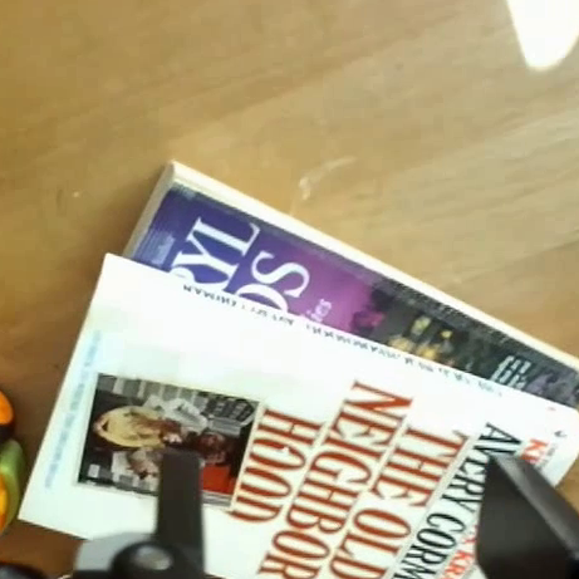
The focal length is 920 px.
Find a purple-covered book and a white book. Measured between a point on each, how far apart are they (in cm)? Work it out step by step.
Purple-covered book: at (216, 238), depth ≈ 30.3 cm
White book: at (344, 432), depth ≈ 32.3 cm
Difference in the image plane ≈ 7.9 cm
Depth difference = 32.3 − 30.3 = 2.0 cm
Total distance = √(difference in the image plane² + depth difference²) = √(7.9² + 2.0²) = 8.1 cm
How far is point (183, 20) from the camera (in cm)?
29.8
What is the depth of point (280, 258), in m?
0.31
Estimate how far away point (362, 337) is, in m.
0.32
